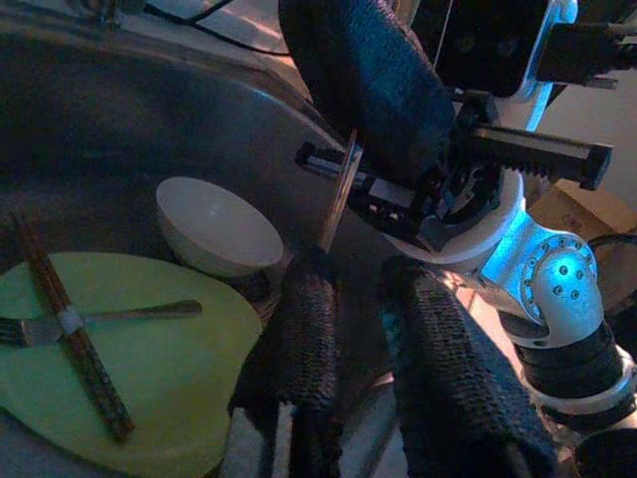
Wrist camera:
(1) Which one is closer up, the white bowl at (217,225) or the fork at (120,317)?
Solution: The fork, I think.
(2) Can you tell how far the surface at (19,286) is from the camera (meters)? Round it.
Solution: It's roughly 0.30 meters from the lens.
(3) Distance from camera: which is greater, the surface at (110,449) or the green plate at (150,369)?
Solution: Probably the green plate at (150,369).
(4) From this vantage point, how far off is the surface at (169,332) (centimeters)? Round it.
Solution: I'd estimate 35 centimeters.
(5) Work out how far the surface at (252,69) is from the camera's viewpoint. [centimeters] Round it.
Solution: Somewhere near 51 centimeters.
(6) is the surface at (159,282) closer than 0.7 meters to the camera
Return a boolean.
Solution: True
